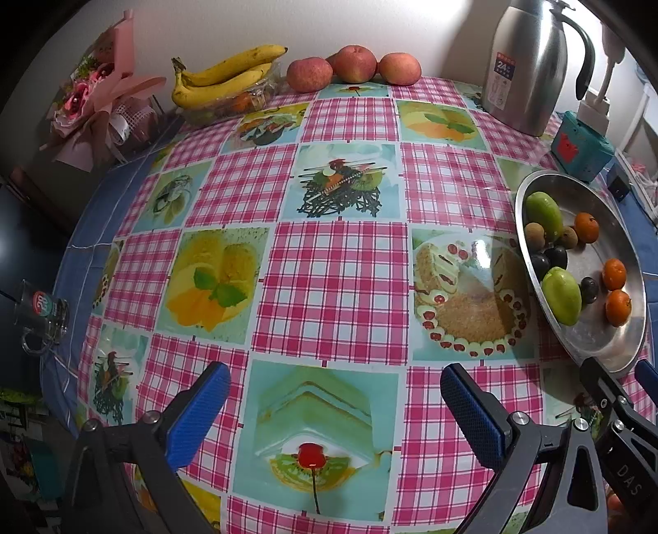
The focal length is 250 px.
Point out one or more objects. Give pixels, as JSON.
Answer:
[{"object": "bouquet", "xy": [97, 97]}, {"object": "round steel tray", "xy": [609, 349]}, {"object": "steel thermos", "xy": [529, 66]}, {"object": "glass mug", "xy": [39, 318]}]

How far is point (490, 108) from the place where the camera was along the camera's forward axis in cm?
26.8

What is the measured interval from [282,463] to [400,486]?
0.088m

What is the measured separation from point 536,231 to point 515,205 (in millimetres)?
31

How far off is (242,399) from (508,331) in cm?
22.3

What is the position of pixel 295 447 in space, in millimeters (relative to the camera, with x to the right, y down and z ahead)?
(-27, 116, 157)

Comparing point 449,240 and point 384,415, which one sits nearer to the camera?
point 384,415

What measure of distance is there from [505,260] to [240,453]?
11.06 inches

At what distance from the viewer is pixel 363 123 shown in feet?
0.910

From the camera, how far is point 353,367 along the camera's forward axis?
0.591ft

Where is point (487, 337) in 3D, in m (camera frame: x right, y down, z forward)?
(0.124, 0.039, 0.173)

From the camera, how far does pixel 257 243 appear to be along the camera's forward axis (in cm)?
23.2

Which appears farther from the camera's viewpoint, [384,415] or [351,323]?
[351,323]

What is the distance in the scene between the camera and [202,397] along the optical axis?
79 millimetres

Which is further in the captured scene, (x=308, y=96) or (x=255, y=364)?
(x=308, y=96)

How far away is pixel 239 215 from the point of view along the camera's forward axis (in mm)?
249

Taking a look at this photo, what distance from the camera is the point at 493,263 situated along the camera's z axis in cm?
19.3

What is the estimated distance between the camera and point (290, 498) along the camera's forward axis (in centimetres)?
13.9
